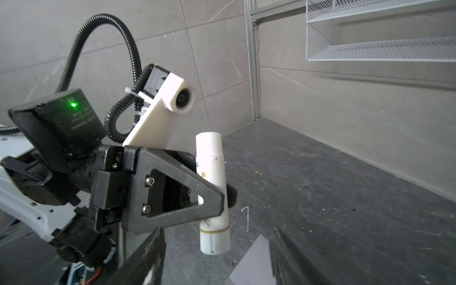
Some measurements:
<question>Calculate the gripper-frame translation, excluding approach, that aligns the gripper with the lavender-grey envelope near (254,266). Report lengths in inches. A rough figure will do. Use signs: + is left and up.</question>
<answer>[-3, -11]</answer>
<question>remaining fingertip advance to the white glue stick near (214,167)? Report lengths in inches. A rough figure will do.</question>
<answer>2</answer>
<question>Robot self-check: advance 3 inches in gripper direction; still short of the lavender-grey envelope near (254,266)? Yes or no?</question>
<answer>yes</answer>
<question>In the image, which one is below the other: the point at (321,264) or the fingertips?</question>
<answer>the point at (321,264)</answer>
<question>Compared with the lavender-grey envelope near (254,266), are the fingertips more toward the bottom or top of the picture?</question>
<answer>top</answer>
